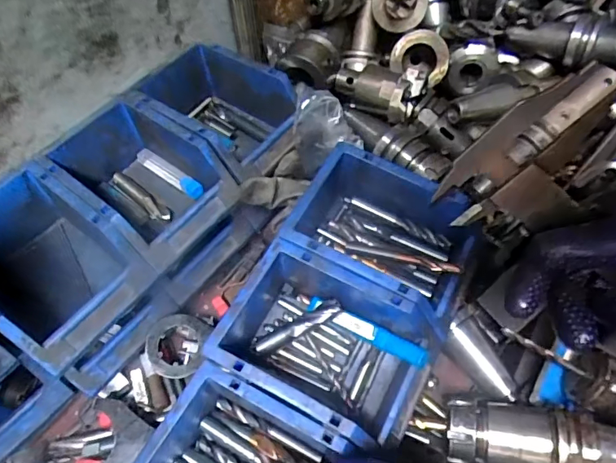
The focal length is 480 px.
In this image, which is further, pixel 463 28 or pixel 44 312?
pixel 463 28

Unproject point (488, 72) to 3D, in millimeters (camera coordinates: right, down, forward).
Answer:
(196, -173, 526)

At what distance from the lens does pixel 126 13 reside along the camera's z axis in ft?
1.408

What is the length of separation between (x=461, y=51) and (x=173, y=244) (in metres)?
0.361

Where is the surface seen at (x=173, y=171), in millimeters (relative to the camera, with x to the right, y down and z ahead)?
(-134, -60, 483)

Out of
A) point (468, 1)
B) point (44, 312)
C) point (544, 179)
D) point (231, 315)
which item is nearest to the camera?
point (544, 179)

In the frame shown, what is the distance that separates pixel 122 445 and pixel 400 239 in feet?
0.951

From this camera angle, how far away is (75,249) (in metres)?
0.454

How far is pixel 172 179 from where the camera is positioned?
0.485 meters

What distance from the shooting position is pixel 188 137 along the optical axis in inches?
16.53

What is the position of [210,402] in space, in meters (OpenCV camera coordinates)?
(-0.079, 0.139, 0.392)

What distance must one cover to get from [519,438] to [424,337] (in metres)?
0.103

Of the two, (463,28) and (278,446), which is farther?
(463,28)

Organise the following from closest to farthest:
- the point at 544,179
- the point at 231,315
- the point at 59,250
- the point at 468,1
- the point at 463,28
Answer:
the point at 544,179
the point at 231,315
the point at 59,250
the point at 463,28
the point at 468,1

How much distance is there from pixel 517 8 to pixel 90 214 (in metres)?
0.496

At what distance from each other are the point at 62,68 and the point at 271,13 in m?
0.234

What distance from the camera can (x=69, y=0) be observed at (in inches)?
15.11

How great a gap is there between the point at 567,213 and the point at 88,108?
41.3 centimetres

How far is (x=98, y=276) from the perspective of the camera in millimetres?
443

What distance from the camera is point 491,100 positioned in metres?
0.497

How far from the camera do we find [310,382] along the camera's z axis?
15.29 inches

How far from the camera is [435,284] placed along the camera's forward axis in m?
0.427

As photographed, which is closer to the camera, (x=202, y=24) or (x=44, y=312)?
(x=44, y=312)
